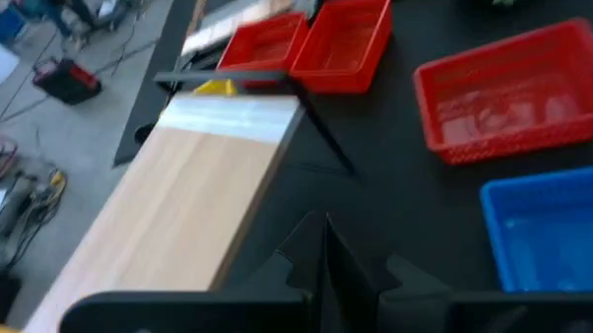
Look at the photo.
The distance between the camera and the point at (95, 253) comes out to 31.5 centimeters.
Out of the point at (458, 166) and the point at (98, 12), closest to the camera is the point at (458, 166).
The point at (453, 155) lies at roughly 31.8 centimeters from the camera.
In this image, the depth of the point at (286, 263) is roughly 6.8 centimeters.
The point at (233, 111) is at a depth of 32.1 centimeters.
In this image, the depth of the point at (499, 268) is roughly 23.6 centimeters.
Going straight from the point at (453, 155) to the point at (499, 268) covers 12.0 centimeters.
